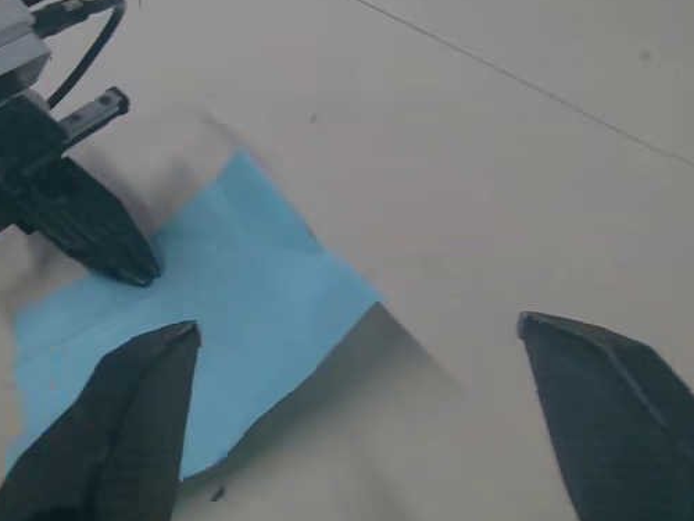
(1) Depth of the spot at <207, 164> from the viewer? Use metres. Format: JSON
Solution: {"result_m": 0.306}
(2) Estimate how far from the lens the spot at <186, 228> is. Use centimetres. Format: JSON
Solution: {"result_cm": 26.5}
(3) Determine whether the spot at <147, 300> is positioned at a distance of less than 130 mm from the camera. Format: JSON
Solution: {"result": false}
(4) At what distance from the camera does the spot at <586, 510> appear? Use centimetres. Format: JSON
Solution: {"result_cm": 7.9}
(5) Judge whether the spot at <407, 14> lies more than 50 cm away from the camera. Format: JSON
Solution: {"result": false}
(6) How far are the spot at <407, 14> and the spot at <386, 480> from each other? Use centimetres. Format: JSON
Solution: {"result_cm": 30.5}
